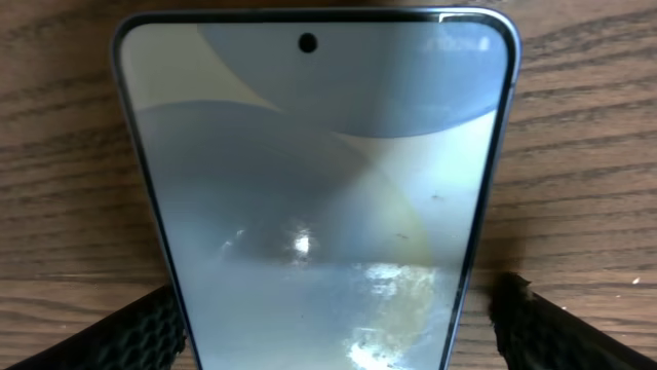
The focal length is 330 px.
Depth aside, aligning with the phone at (318, 114) needs a move of 0.1 cm to the left and 5.6 cm up.
The image puts the phone at (318, 114) at a depth of 6.6 cm.
